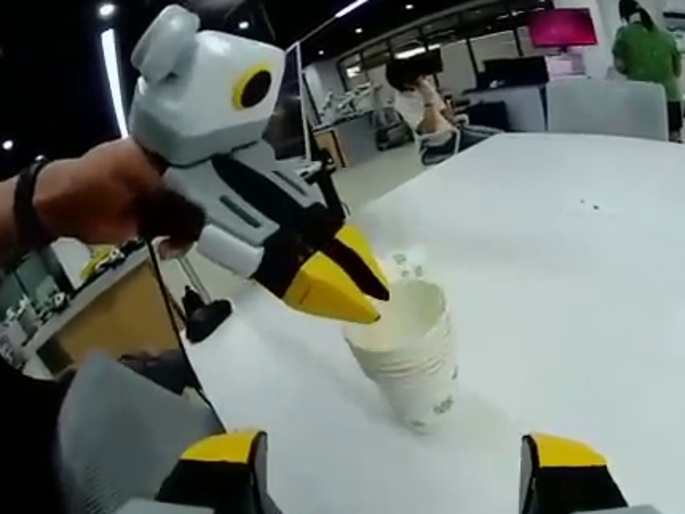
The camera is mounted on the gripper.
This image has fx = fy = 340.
Question: Out of pixel x=216, y=134 and pixel x=395, y=305, which one is the farther away?
Answer: pixel x=395, y=305

Question: Out of pixel x=588, y=470 and the white table at x=676, y=294, which one is the farther away?
Answer: the white table at x=676, y=294

Question: Out of pixel x=543, y=149 and pixel x=385, y=152, which one is the farther away?
Answer: pixel x=385, y=152

Question: What depth does the camera see pixel x=655, y=304 at? Report lengths in inches.
Answer: 9.4 inches

Question: What's the depth to pixel x=503, y=334? Report lengths in inches.
Answer: 12.2 inches

